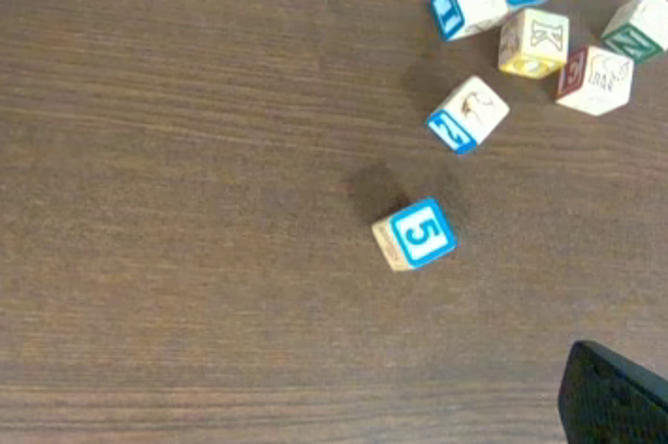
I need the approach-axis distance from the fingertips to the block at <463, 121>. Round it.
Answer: Along the tool axis, the block at <463, 121> sits beyond the tool tip by 26 cm.
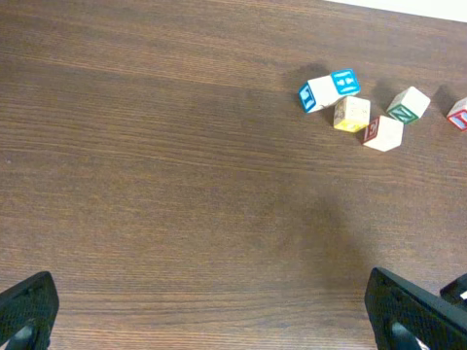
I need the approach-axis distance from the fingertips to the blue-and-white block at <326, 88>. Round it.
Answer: Along the tool axis, the blue-and-white block at <326, 88> sits beyond the tool tip by 31 cm.
